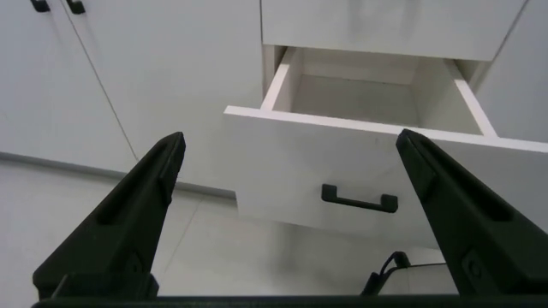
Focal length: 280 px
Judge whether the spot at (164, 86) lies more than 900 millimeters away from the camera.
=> no
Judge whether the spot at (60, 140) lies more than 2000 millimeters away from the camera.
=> no
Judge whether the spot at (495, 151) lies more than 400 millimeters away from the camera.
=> no
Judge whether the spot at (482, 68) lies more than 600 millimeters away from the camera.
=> no
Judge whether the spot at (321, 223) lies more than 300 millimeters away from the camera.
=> yes
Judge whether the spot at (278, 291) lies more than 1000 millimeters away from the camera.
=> no
